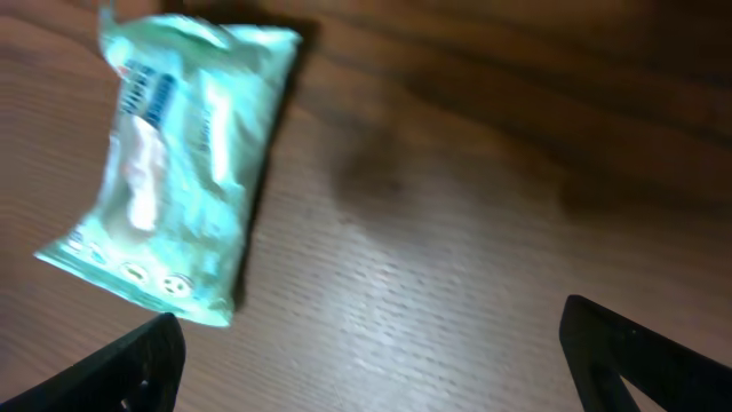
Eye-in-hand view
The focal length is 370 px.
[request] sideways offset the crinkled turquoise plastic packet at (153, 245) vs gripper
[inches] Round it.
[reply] 3 inches left to line up with the crinkled turquoise plastic packet at (153, 245).
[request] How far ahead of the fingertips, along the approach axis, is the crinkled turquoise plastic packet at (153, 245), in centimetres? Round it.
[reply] 4 centimetres.
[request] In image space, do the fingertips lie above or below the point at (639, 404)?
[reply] The fingertips appear above the point at (639, 404) in the photo.
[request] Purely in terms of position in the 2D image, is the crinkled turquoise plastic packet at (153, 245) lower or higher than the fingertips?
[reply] In the 2D image, the crinkled turquoise plastic packet at (153, 245) appears higher than the fingertips.
